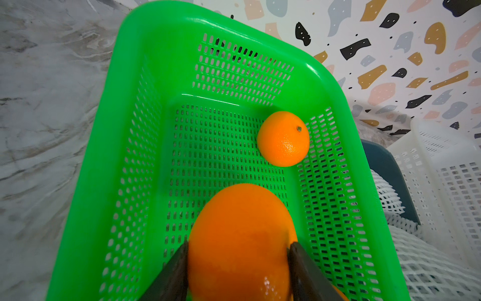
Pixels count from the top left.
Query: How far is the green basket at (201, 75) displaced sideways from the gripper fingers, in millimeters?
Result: For the green basket at (201, 75): 47 millimeters to the left.
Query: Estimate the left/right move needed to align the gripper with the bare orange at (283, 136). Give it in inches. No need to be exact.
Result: Around 2 inches to the right.
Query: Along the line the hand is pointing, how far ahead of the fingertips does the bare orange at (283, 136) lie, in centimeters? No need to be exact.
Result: About 14 centimeters along the axis.
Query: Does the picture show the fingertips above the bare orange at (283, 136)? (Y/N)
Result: N.
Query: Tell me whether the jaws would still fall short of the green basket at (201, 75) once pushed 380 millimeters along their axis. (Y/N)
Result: N
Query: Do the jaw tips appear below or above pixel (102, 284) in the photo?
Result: In the photo, the jaw tips are above pixel (102, 284).
